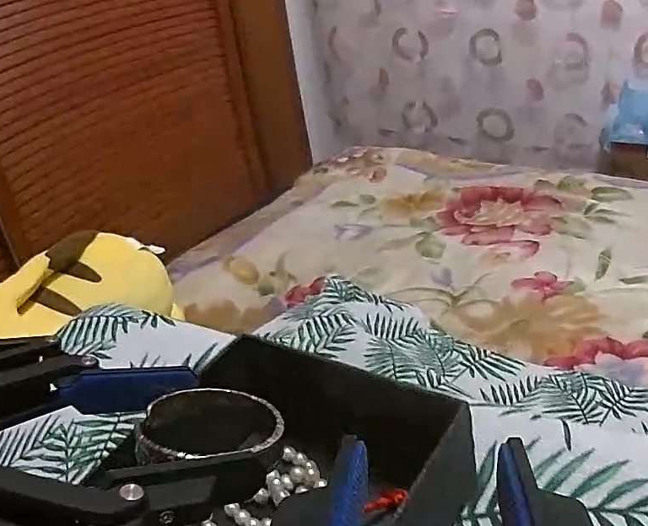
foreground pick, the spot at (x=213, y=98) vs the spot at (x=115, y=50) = spot at (x=115, y=50)
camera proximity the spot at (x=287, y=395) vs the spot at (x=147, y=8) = spot at (x=287, y=395)
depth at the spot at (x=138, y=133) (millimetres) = 1087
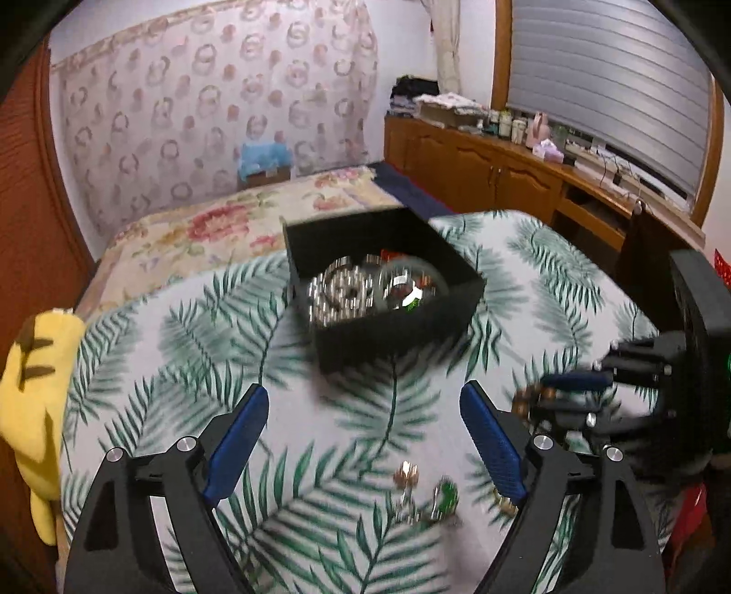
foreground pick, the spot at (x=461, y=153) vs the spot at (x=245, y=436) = spot at (x=245, y=436)
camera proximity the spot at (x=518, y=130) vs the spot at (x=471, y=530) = spot at (x=471, y=530)
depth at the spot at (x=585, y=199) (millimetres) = 940
